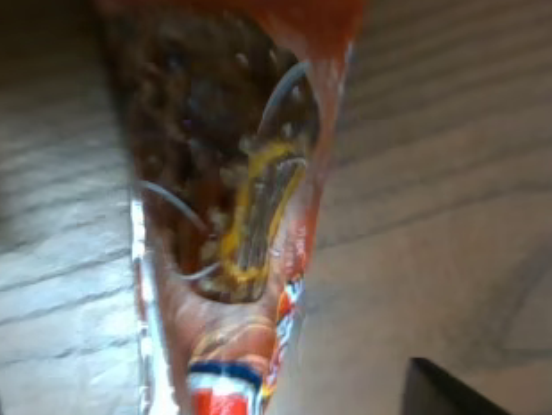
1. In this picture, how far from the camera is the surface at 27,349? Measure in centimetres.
I'd estimate 12.3 centimeters.
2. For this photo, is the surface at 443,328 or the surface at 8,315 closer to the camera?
Closer: the surface at 8,315
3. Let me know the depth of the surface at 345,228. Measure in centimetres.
Depth: 13.8 centimeters.
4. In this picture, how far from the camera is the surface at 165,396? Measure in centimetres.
It's about 13.7 centimeters away.
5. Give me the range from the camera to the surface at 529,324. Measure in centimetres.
Somewhere near 17.0 centimeters.
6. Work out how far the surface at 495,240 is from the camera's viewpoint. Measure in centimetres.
About 15.4 centimeters from the camera.
